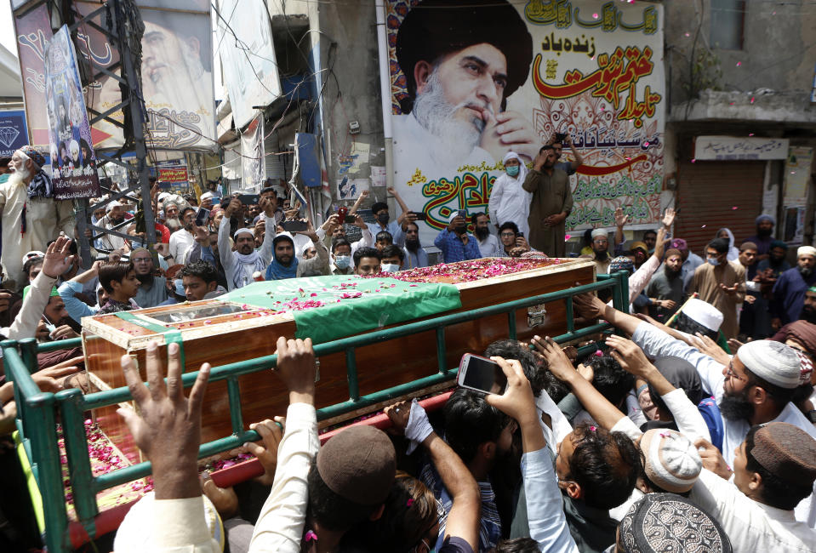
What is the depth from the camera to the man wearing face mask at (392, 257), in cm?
521.1
